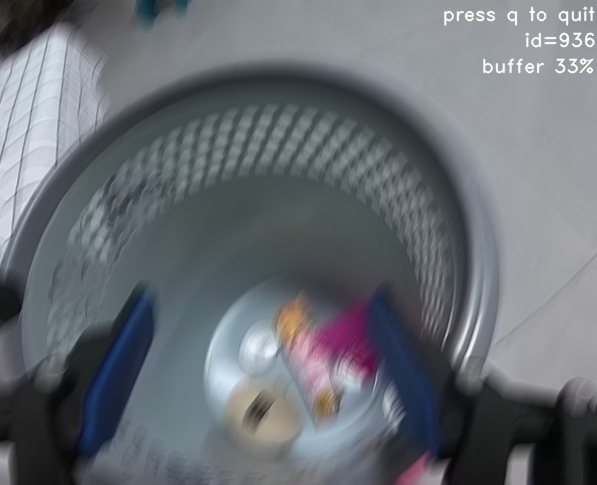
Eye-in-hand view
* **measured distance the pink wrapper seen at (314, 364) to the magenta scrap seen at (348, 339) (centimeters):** 4.4
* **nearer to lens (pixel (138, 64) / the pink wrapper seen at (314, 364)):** pink wrapper seen at (314, 364)
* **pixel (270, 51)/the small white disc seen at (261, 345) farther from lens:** pixel (270, 51)
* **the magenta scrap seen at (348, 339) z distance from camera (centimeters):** 38.1
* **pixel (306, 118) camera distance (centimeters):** 25.0
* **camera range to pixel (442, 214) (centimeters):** 18.1
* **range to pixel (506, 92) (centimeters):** 78.4
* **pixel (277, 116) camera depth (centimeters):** 25.7
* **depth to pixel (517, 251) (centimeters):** 60.1
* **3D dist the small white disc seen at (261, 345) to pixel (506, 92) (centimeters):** 80.0
